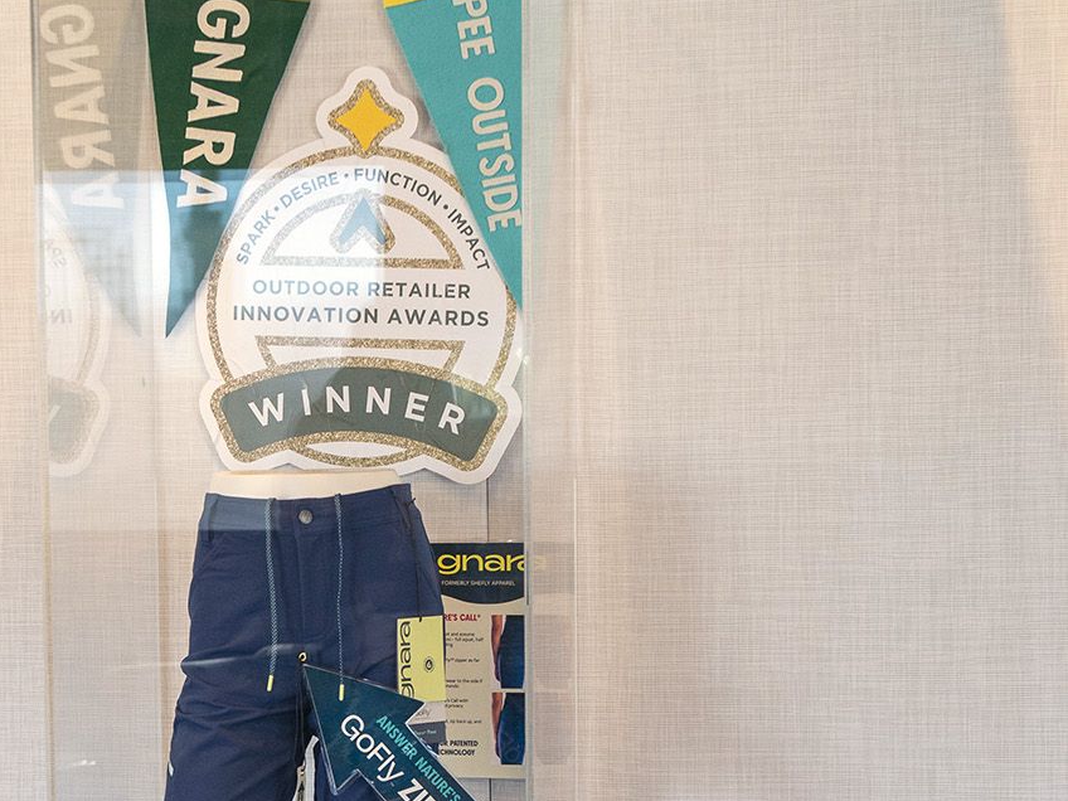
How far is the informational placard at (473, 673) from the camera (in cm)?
246.3
